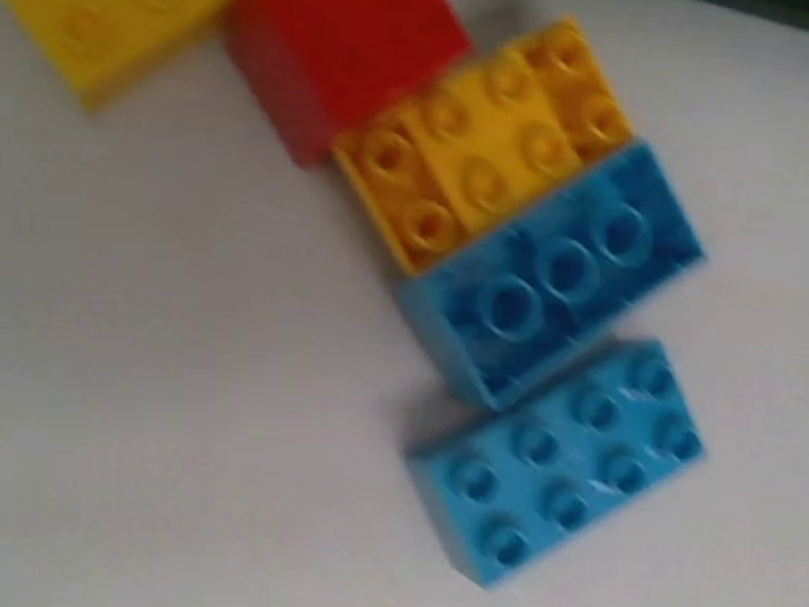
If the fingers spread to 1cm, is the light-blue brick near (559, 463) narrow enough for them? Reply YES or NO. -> NO
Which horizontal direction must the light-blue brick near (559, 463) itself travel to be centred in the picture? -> left
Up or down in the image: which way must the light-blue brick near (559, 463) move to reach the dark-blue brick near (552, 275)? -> up
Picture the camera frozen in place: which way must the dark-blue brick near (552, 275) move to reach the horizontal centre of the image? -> left
